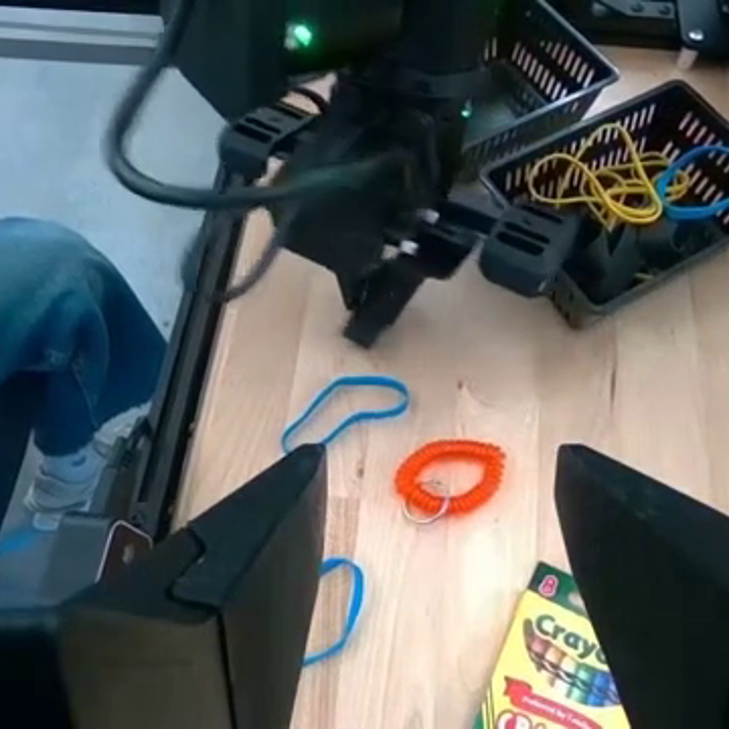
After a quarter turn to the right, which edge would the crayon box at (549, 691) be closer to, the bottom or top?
Bottom.

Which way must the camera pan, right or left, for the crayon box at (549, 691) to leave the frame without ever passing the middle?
Left.

